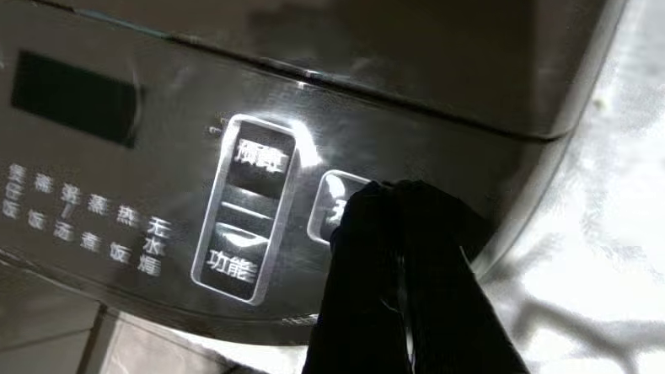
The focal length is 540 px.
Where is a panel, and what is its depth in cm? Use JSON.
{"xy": [63, 99], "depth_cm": 17.2}
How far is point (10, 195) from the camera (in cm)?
17.8
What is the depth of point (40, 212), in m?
0.176
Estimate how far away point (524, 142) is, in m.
0.141
